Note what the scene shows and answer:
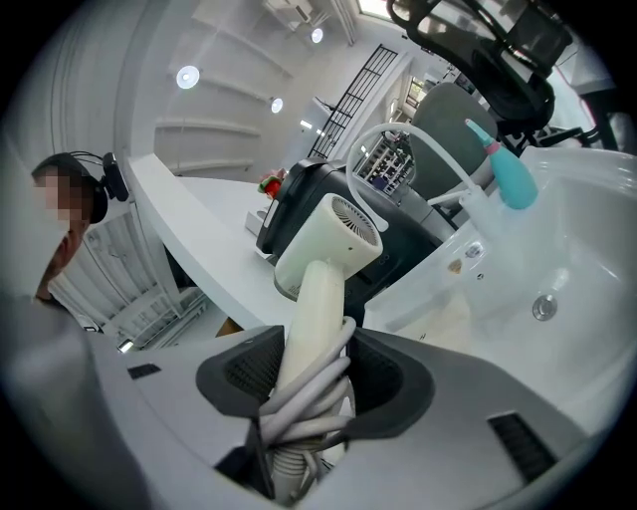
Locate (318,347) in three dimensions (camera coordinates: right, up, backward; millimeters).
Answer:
(1, -54, -78)

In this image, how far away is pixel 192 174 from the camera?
11.344ft

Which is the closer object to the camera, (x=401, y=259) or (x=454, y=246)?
(x=454, y=246)

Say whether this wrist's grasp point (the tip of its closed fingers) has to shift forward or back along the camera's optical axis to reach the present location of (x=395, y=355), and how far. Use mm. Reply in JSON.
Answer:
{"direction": "back", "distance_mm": 49}

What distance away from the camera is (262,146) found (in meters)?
4.741

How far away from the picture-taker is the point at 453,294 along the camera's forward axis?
0.264 meters

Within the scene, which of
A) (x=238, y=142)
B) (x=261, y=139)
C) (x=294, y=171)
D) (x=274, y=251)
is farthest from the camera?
(x=261, y=139)

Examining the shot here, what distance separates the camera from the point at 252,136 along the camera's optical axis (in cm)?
418.7

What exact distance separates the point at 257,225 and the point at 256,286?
1732 millimetres

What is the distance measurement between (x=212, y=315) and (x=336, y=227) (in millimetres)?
4773

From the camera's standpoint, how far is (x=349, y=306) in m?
0.700

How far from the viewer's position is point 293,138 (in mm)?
5210

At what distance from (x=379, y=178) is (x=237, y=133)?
17.166 feet

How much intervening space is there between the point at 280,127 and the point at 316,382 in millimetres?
6694

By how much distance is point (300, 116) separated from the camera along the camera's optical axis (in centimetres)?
454.0

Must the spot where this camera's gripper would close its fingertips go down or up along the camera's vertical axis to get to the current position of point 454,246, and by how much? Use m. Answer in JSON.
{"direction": "up", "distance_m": 0.070}

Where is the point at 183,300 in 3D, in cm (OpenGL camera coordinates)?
(-301.3, -106.3, -263.7)

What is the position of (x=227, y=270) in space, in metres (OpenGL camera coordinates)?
(-0.369, -0.071, -0.562)

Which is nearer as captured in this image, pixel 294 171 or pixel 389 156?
pixel 294 171

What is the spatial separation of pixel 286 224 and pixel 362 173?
19.460 ft

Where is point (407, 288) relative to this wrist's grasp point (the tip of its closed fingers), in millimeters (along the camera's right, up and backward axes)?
(273, -51, -291)

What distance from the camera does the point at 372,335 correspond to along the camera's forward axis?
0.262 ft

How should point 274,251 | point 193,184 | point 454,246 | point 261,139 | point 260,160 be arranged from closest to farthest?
point 454,246
point 274,251
point 193,184
point 261,139
point 260,160

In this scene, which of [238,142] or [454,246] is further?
[238,142]

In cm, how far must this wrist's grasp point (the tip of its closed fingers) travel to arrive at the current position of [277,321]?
49.2

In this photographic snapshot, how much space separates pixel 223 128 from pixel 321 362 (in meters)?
5.645

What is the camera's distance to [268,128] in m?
4.339
